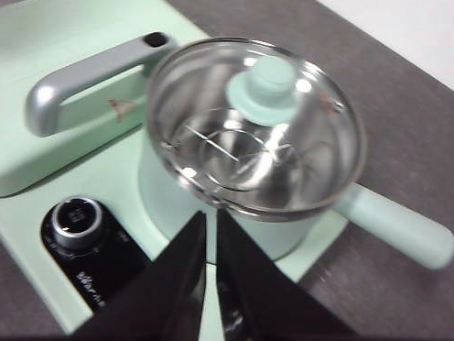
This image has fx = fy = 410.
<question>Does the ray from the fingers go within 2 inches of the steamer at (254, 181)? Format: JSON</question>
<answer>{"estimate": false}</answer>
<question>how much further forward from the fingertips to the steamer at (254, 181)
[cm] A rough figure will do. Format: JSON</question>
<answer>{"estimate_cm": 19}</answer>
